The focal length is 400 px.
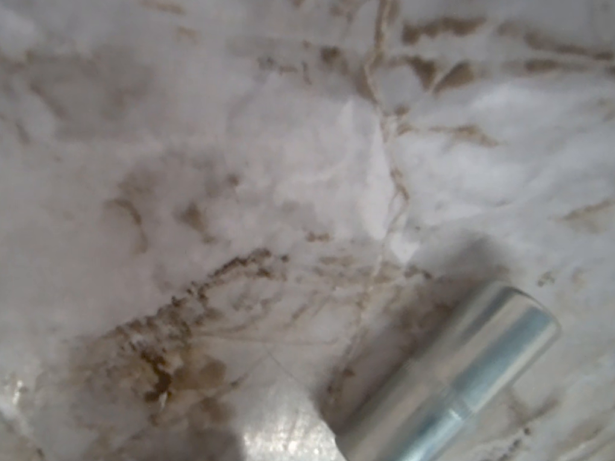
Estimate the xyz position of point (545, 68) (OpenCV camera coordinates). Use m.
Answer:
(0.046, -0.030, 0.102)

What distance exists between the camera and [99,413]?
7.9 centimetres

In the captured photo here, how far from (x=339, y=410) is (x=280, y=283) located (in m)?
0.033

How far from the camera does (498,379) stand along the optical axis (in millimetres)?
92

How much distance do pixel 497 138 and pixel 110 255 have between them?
84 mm

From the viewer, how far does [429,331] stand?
10.3cm

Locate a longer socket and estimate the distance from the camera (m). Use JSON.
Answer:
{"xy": [444, 396], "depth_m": 0.090}

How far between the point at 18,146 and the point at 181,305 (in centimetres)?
4.3

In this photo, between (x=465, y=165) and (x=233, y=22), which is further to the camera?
(x=465, y=165)

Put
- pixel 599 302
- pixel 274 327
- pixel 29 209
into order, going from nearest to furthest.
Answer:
pixel 29 209, pixel 274 327, pixel 599 302

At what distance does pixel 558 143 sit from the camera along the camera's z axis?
0.349ft

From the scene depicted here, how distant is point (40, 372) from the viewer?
7.3 cm

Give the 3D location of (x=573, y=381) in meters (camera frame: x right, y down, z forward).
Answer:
(0.064, 0.036, 0.120)

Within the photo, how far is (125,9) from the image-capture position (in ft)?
0.235

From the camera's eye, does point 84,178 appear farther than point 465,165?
No

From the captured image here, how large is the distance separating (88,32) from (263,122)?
0.036 meters

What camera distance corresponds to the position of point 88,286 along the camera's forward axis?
0.245 feet

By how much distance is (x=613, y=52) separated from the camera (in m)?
0.107
